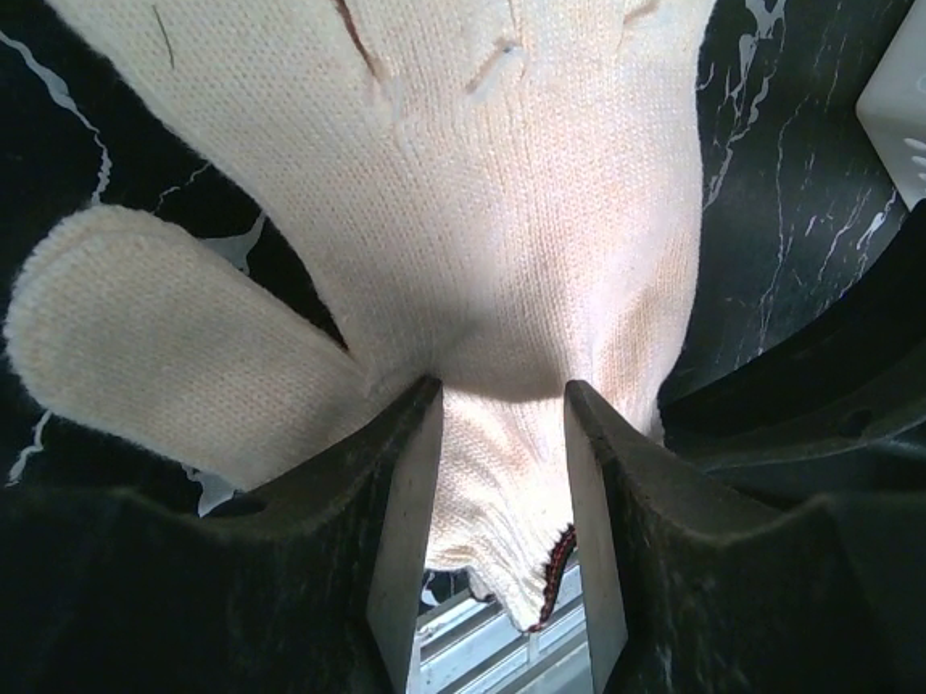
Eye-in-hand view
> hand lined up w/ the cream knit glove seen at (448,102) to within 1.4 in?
no
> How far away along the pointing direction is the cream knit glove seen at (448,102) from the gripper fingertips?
about 2.1 cm
